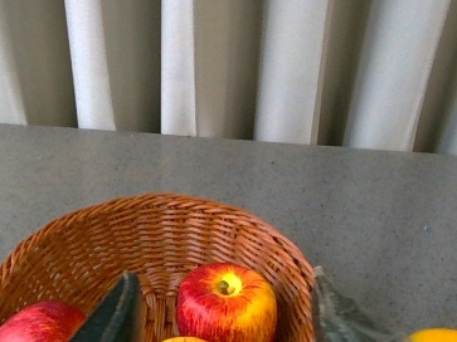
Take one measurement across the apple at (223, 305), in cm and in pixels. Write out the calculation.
Real span ~ 6.9 cm
Edges: (182, 282), (274, 334)
Span in the image = sqrt((274 - 182)**2 + (334 - 282)**2) = 106 px
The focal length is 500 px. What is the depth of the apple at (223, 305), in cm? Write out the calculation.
Distance from the camera = focal length * real span / span in the image = 500 * 6.9 / 106 = 32.5 cm
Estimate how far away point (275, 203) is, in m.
0.560
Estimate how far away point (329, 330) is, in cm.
8.7
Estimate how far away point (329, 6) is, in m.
0.574
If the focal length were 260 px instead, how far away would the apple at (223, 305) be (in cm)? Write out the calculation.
Distance from the camera = focal length * real span / span in the image = 260 * 6.9 / 106 = 16.9 cm
